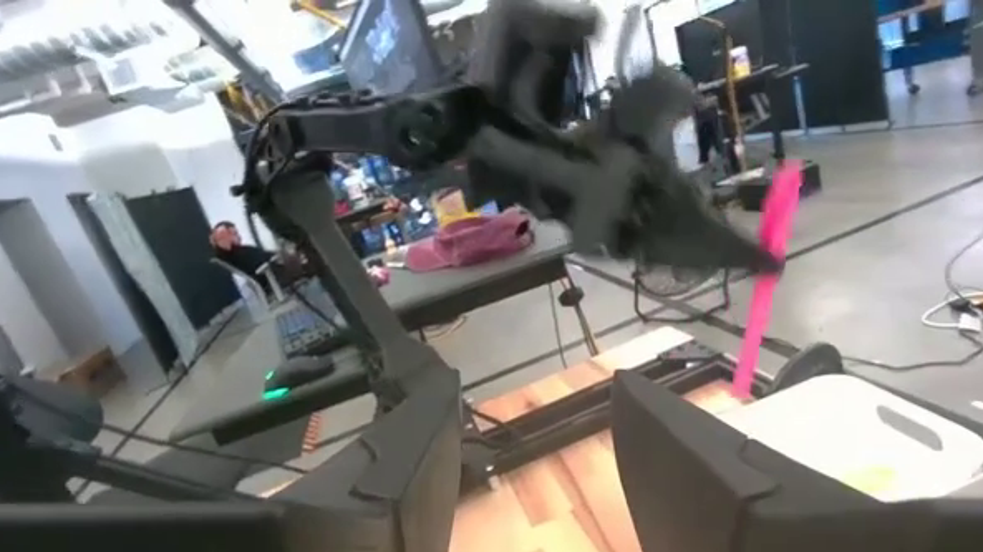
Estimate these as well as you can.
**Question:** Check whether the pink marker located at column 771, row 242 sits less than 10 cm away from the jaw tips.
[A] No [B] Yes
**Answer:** [A]

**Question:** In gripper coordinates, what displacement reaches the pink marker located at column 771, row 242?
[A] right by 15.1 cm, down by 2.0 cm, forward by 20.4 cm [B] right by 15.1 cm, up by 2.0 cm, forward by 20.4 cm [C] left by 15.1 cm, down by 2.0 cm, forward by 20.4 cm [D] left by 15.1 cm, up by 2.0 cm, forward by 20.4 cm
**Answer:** [A]

